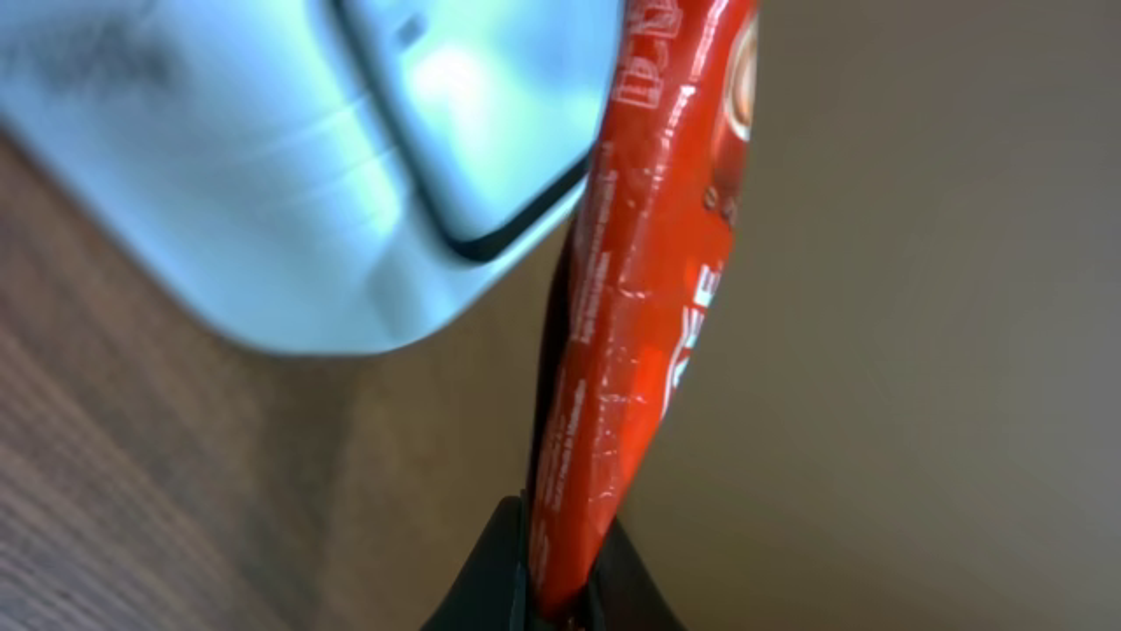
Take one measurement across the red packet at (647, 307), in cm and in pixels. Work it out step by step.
Real span ≈ 1.6 cm
Edges: (569, 294), (703, 317)
Span in the image = √((703 − 569)² + (317 − 294)²) = 136 px
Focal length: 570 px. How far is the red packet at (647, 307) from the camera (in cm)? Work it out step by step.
Distance = focal length × real span ÷ span in the image = 570 × 1.6 ÷ 136 = 6.7 cm
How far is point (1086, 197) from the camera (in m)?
0.22
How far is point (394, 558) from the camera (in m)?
0.23
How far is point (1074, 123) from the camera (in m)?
0.21
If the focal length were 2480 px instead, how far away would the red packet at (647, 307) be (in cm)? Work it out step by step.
Distance = focal length × real span ÷ span in the image = 2480 × 1.6 ÷ 136 = 29.2 cm
